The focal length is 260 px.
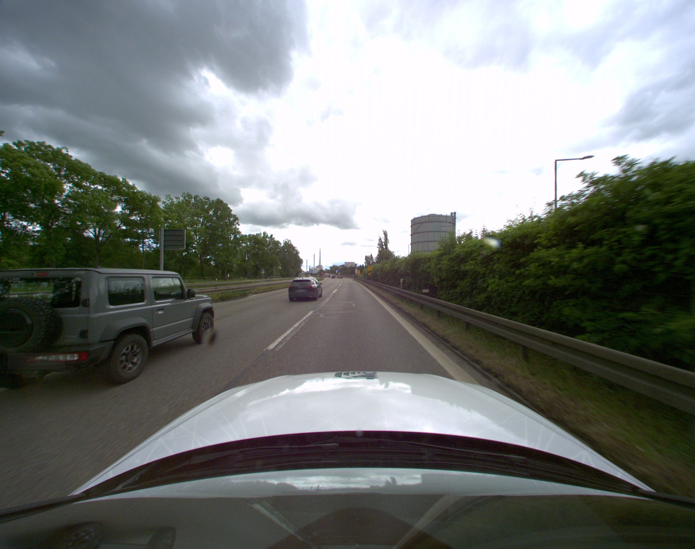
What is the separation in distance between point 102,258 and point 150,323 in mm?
42435

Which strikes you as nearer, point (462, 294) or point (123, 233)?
point (462, 294)

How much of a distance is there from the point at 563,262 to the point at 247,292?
23.6m

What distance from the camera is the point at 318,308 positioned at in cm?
1197

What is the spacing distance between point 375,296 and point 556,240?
588 inches

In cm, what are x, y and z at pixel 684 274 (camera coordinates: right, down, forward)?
(332, 1, 260)

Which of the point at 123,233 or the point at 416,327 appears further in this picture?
the point at 123,233

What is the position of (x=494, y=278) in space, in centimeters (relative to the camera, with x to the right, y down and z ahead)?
(320, 13, 584)

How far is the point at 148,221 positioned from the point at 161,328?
43.7m

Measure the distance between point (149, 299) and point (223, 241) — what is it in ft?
202

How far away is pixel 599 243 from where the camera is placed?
3.64 meters

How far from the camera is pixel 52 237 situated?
26359mm

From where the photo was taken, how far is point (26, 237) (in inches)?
904

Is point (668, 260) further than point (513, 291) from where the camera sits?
No

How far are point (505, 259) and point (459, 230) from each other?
141 inches

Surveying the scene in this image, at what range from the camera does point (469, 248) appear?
7.12m

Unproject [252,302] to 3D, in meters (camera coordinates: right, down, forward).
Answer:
(-6.14, 1.80, 16.08)

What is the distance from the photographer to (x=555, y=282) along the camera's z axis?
368 cm

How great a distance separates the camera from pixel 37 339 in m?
2.72

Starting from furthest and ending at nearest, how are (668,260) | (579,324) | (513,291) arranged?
(513,291) > (579,324) > (668,260)

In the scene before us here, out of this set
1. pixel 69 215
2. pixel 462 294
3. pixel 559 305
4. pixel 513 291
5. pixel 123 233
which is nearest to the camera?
pixel 559 305

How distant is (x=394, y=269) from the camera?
64.8ft

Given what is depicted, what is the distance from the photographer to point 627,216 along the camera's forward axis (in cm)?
299
